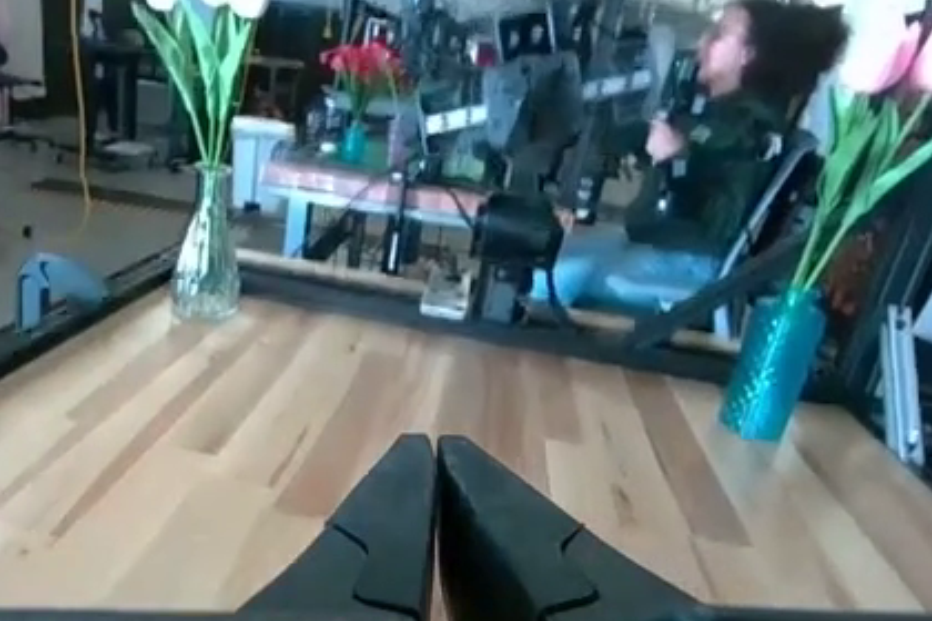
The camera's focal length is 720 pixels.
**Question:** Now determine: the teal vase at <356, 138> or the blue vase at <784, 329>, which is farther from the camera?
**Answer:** teal vase

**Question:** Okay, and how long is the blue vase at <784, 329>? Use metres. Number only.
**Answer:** 0.13

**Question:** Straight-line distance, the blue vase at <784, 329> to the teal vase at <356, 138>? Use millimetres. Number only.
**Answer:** 1776

